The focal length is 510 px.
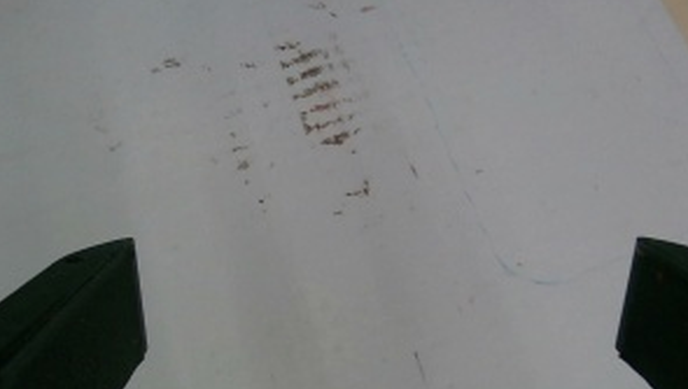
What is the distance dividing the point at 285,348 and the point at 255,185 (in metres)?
0.087

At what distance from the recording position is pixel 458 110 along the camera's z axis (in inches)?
12.24

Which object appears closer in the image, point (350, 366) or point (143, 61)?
point (350, 366)

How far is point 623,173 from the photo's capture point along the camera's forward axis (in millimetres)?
315

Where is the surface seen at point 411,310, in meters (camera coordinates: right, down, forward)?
(0.035, 0.061, 0.263)

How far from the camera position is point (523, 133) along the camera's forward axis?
0.313m

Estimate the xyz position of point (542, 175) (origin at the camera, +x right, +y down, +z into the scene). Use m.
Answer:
(0.118, -0.011, 0.305)

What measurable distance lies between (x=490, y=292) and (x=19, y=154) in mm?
258

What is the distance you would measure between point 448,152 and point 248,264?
13.3cm

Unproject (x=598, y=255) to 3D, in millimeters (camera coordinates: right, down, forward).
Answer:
(147, 35, 293)

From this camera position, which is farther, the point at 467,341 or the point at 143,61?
the point at 143,61

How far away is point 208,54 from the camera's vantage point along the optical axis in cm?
29.6

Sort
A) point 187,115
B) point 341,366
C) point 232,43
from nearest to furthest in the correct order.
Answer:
point 341,366, point 187,115, point 232,43

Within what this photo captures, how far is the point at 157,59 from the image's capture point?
29.0 cm

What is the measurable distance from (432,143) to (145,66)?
0.169m

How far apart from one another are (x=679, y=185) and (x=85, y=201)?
34.8cm

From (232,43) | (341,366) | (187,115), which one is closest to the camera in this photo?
(341,366)

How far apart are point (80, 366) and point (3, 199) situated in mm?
222

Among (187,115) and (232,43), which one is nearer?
(187,115)

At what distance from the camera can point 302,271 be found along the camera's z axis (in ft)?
0.856

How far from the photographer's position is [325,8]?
1.056ft

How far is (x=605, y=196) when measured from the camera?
1.008 feet

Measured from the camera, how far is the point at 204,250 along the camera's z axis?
256 millimetres
